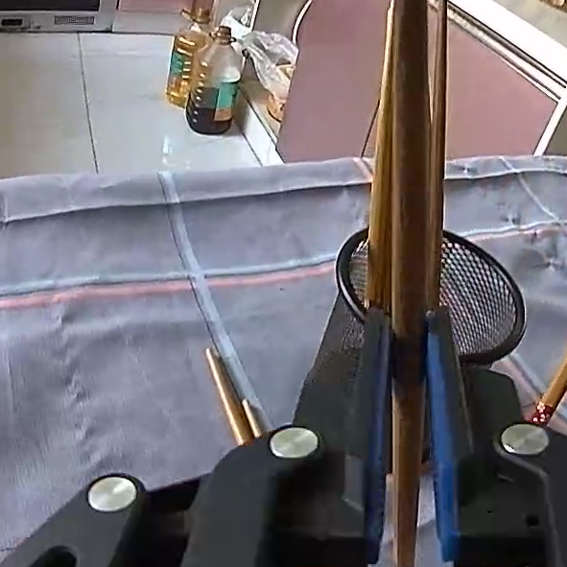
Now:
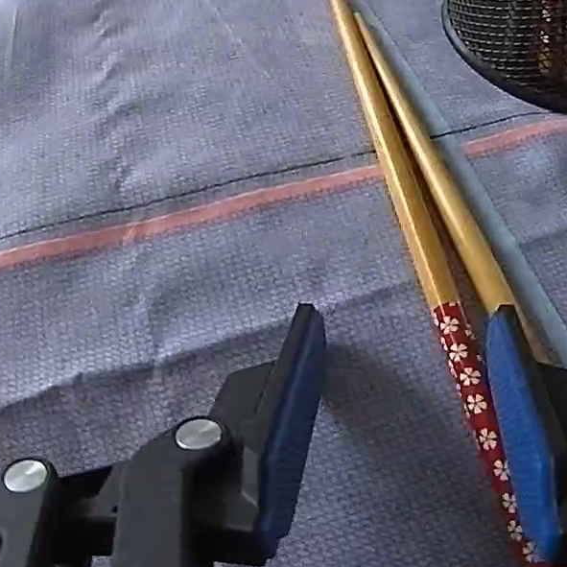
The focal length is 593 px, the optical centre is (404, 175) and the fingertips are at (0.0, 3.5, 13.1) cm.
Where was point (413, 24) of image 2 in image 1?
[283, 404]
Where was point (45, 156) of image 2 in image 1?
[56, 491]
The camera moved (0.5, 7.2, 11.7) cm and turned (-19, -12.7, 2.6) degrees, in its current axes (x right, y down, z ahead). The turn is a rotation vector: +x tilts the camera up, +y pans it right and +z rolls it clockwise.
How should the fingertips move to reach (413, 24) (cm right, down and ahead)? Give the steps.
Match in image 1: (283, 404)
Lens distortion: too large to triangulate
Depth by eye ~ 20.4 cm
Right of the camera = (x - centre x) * depth / focal length = (413 - 404) * 20.4 / 593 = 0.3 cm
Down from the camera = (y - centre y) * depth / focal length = (24 - 175) * 20.4 / 593 = -5.2 cm
Offset = (right, down, depth) - fingertips = (0.3, -5.2, 20.4) - (0.0, 3.5, 13.1) = (0.3, -8.7, 7.3) cm
If I closed now, would that point be between the fingertips? no
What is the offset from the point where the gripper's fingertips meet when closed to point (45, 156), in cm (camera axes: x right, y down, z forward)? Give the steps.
Match in image 1: (56, 491)
Lens distortion: too large to triangulate
Depth by eye ~ 14.6 cm
Right of the camera ~ -10.2 cm
Down from the camera ~ -0.5 cm
Offset = (right, down, depth) - fingertips = (-10.2, -0.5, 14.6) - (0.0, 3.5, 13.1) = (-10.2, -4.0, 1.5) cm
If I closed now, would that point be between the fingertips? no
